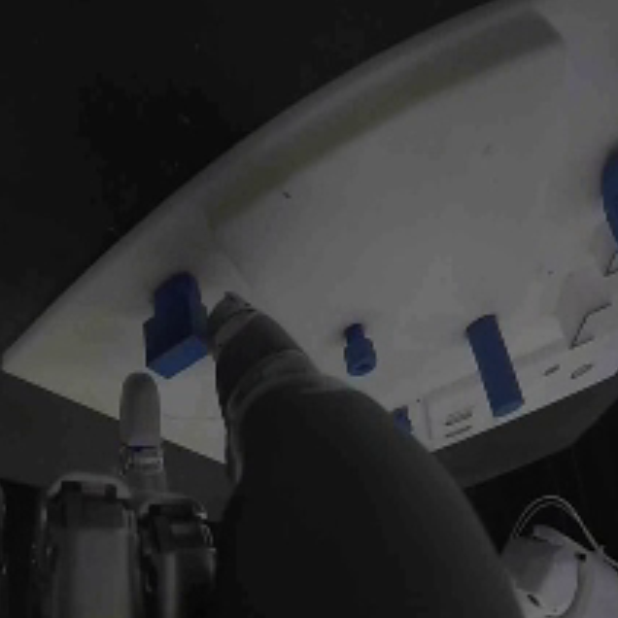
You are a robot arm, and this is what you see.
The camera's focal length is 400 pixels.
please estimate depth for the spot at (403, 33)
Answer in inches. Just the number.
4.3
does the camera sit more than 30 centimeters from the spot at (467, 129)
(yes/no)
No
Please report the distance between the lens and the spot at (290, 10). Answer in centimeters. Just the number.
9.7
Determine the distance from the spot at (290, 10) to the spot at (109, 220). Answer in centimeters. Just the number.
7.8
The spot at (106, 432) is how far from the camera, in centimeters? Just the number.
22.5
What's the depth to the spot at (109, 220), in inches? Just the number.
4.9
